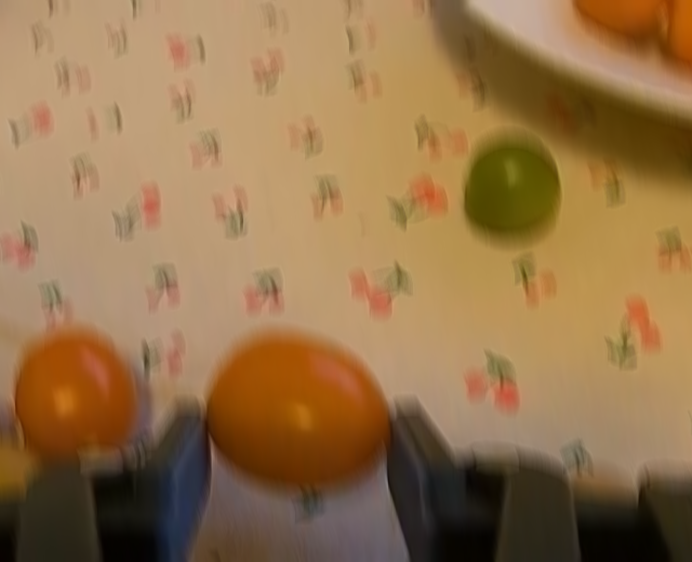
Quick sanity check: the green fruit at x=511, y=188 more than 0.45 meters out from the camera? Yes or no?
no
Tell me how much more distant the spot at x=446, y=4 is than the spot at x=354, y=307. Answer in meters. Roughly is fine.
0.09
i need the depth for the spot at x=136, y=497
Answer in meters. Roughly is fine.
0.10
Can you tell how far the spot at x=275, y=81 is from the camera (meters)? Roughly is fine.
0.29
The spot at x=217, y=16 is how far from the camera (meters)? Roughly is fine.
0.33
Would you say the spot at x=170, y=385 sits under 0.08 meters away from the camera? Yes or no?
no
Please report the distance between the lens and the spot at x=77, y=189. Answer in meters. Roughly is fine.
0.26
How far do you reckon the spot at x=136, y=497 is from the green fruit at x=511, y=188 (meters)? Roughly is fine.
0.15
